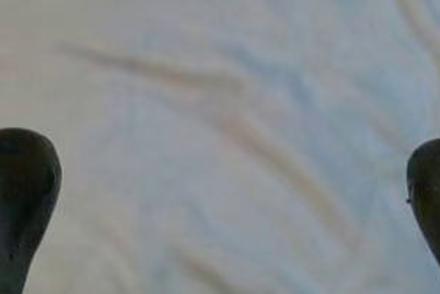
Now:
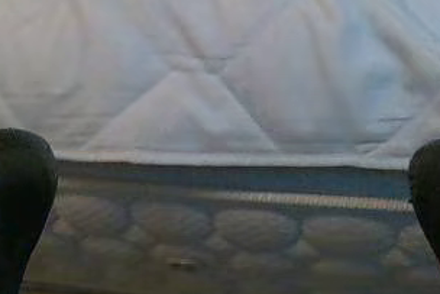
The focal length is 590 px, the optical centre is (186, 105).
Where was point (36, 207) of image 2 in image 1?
on the gripper
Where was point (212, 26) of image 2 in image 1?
out of view
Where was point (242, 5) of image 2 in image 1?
[43, 272]
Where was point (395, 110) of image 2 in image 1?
out of view
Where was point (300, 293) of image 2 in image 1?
out of view
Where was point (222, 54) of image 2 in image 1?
out of view
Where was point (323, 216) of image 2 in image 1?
out of view
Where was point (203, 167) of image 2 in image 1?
out of view
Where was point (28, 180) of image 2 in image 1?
on the gripper
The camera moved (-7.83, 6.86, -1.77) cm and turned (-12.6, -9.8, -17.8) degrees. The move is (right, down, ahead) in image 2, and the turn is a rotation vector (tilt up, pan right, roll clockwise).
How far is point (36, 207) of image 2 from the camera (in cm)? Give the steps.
Match in image 1: it moves with the camera, so can't triangulate
Depth ≈ 9.3 cm
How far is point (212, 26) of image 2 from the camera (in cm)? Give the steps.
Match in image 1: out of view, so can't triangulate
Depth ≈ 40.4 cm
